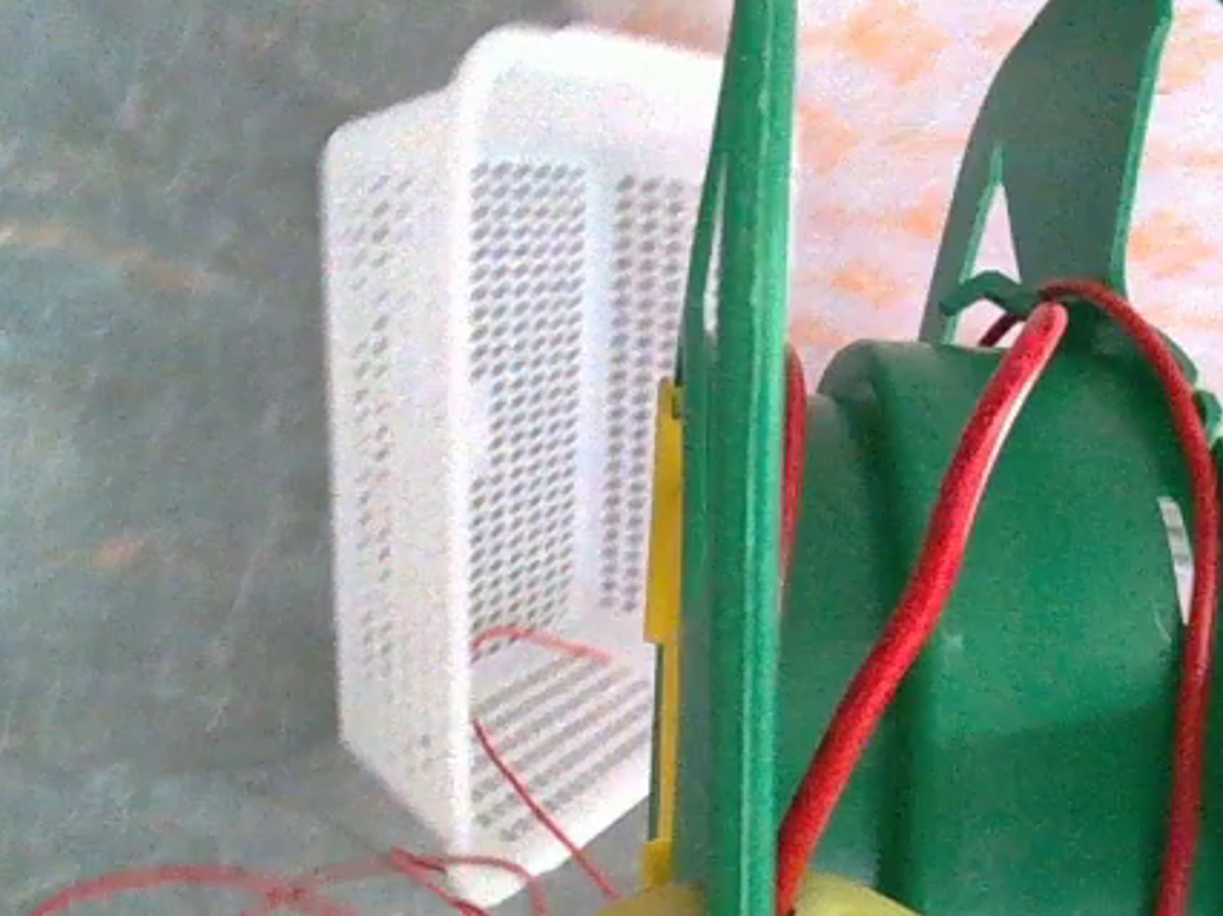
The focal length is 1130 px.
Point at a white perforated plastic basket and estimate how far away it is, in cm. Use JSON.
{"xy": [506, 211], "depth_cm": 54.7}
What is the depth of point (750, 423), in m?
0.061
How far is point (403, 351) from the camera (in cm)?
42.0
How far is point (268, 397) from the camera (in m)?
0.449
